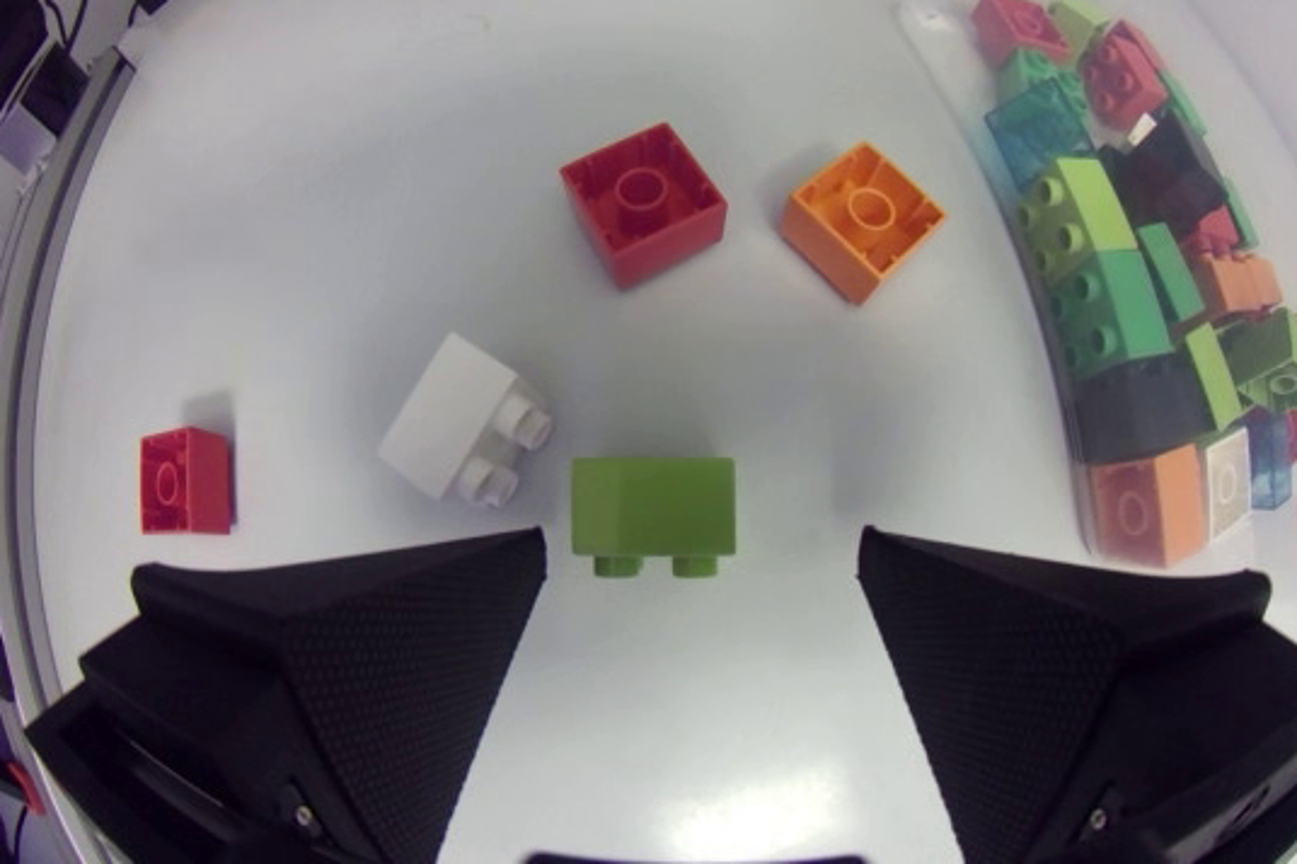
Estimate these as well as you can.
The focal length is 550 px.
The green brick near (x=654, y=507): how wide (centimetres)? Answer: About 1.8 cm across.
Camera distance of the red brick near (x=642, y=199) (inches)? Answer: Close to 5.4 in.
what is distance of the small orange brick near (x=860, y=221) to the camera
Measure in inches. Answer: 5.2 in from the camera.
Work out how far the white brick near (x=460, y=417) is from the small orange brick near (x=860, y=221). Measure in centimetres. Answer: Around 10.5 cm, point to point.
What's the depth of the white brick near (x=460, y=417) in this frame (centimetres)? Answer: Close to 10.5 cm.
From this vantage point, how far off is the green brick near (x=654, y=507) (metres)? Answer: Approximately 0.102 m.
